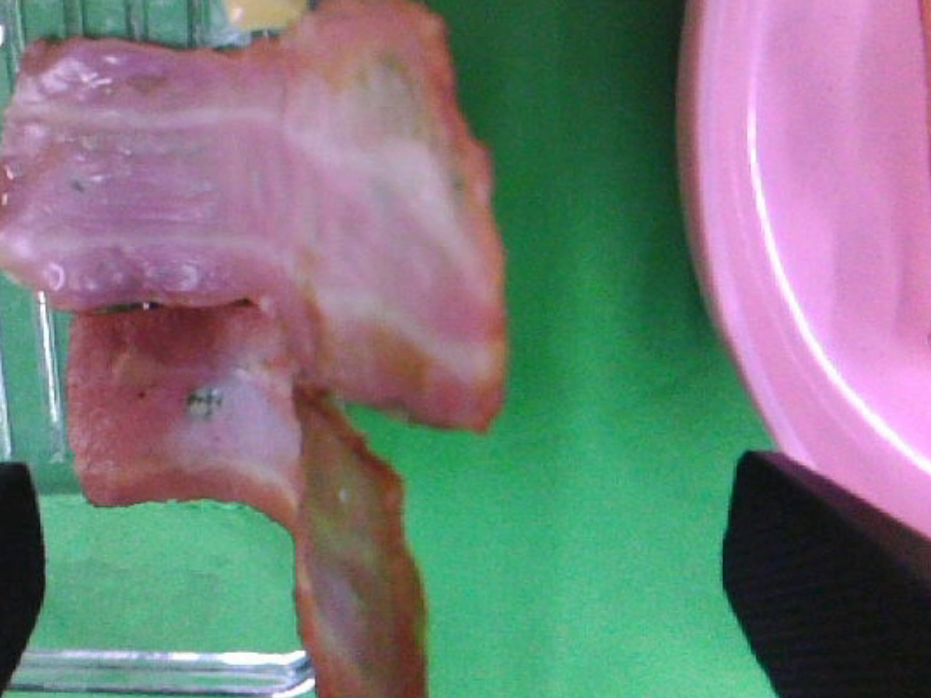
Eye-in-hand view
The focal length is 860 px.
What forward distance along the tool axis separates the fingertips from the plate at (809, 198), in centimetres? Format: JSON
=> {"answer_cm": 4.9}
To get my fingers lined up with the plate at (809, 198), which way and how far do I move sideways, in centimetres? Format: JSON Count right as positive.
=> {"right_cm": 7.7}
